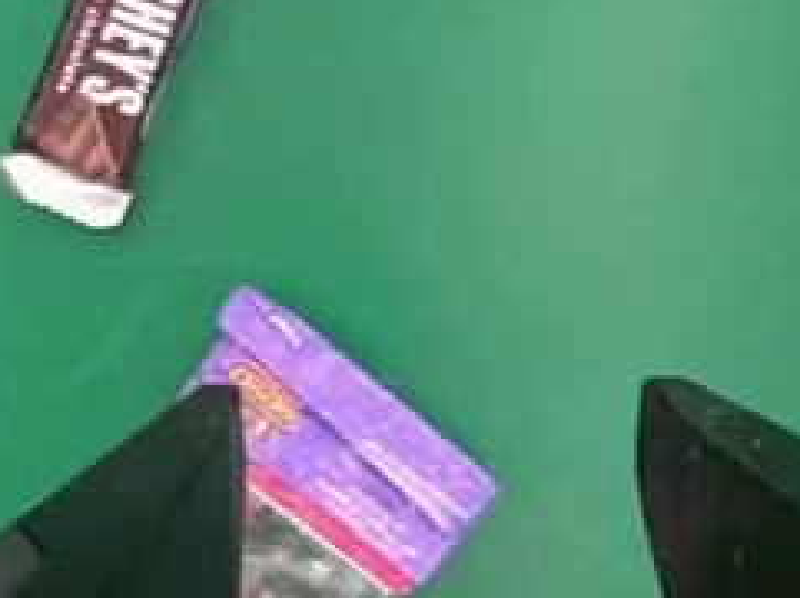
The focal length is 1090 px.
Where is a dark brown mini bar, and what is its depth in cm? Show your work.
Location: (124, 34)
Opposite edges: (65, 11), (173, 54)
Span in the image = sqrt((173 - 65)^2 + (54 - 11)^2) = 116 px
Physical span ≈ 2.6 cm
Distance = focal length * physical span / span in the image = 1090 * 2.6 / 116 = 24.4 cm
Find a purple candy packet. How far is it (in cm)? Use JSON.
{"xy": [333, 493], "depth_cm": 23.3}
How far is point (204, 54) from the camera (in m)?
0.252
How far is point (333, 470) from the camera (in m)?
0.234
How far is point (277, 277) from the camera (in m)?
0.250
